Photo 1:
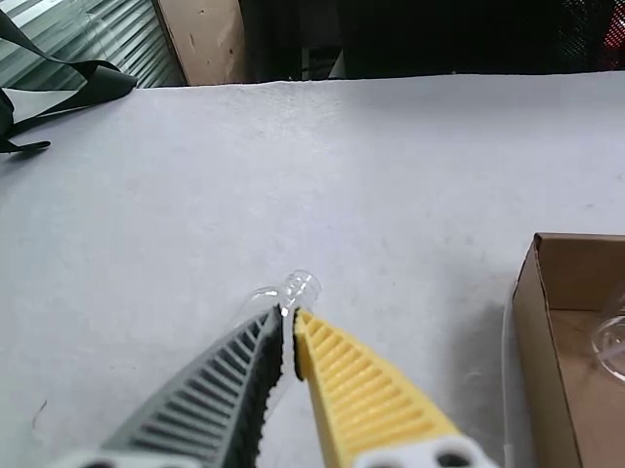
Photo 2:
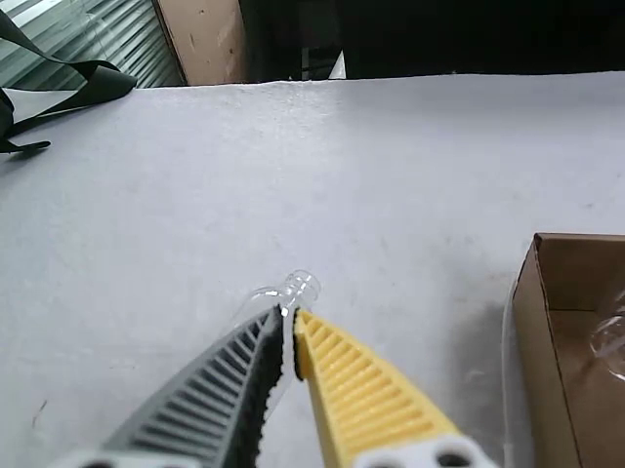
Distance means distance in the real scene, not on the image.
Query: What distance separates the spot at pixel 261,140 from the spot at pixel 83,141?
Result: About 176 mm.
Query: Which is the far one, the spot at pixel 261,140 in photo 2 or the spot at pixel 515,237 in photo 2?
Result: The spot at pixel 261,140 in photo 2.
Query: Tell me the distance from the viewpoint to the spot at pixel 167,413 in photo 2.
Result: About 92 mm.
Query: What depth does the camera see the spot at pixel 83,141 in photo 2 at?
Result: About 422 mm.
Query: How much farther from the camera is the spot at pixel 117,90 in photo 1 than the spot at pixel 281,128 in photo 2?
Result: 141 mm.
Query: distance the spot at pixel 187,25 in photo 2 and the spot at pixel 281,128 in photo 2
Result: About 825 mm.
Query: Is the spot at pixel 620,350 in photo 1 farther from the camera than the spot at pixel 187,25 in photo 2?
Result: No.
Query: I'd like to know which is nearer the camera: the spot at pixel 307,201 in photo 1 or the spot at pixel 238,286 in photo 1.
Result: The spot at pixel 238,286 in photo 1.
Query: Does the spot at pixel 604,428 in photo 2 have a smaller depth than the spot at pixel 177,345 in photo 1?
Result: Yes.
